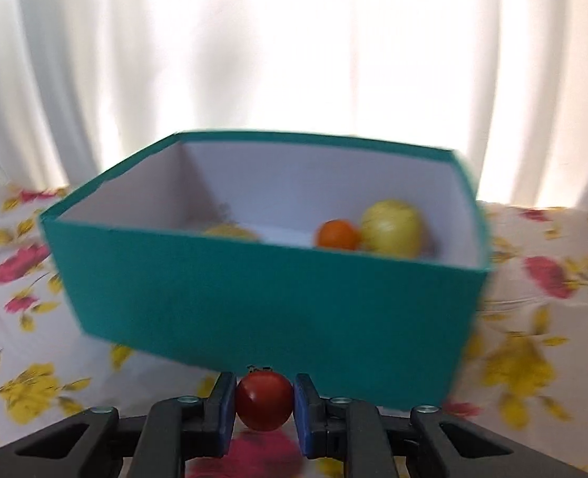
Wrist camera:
**Along the optical axis, what's the offset from the point at [201, 368] to the point at [525, 137]?**
approx. 17.8 centimeters

**Along the optical axis, what's the offset from the point at [177, 350] to the point at [179, 67]?**
approx. 18.4 centimeters

**I want to know how far the point at [288, 325] is from the camera.**
approx. 21.1 centimeters

**Can you estimate how far the point at [288, 325] is from the point at [179, 67]?**
approx. 37.1 centimeters

